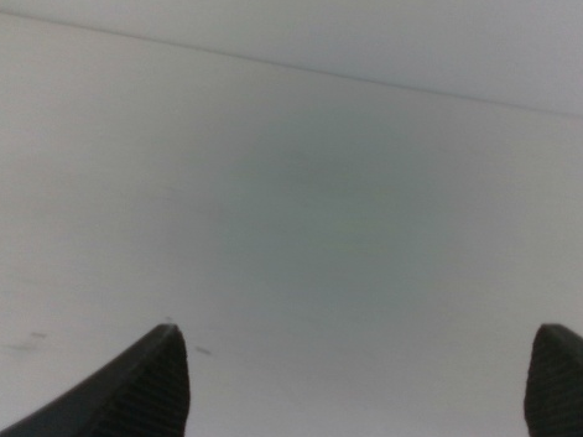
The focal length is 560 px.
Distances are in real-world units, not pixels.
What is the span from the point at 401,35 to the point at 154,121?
0.819 feet

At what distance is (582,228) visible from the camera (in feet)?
1.423

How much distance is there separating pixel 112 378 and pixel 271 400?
0.243 metres

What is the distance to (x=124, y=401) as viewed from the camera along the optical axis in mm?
89

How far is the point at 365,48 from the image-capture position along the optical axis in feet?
1.836

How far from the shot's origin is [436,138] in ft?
1.707

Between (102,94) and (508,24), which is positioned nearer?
(508,24)

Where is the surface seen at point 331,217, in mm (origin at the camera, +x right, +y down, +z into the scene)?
(31, -1, 438)

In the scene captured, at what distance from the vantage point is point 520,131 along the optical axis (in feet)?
1.747

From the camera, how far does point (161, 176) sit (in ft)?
1.539

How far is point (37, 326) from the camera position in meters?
0.359

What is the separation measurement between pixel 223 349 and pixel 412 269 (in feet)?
0.480

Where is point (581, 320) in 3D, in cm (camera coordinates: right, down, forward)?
(19.4, 6.8, 36.7)

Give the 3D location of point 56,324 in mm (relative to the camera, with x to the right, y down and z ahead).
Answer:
(-147, 67, 360)

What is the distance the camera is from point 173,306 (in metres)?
0.372

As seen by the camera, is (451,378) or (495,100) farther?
(495,100)

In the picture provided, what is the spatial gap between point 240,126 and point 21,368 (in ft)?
0.914

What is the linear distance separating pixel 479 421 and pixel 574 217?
0.698 ft

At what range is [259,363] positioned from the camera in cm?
34.1

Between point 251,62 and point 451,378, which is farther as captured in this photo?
point 251,62

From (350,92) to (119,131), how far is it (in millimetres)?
231

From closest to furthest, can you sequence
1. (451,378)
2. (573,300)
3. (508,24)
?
(451,378) < (573,300) < (508,24)

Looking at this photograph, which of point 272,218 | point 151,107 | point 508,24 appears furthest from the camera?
point 151,107
